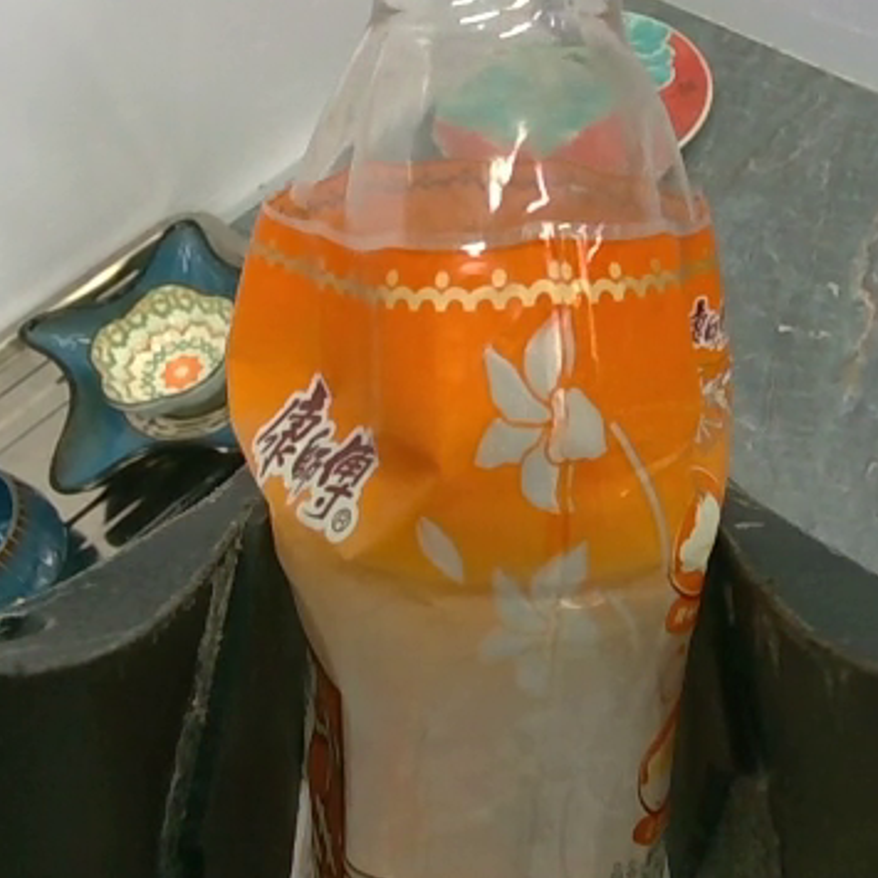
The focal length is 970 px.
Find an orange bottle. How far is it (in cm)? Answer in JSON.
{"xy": [478, 354], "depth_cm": 8.1}
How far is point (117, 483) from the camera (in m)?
0.595
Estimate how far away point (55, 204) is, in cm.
67.7
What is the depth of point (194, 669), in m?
0.081
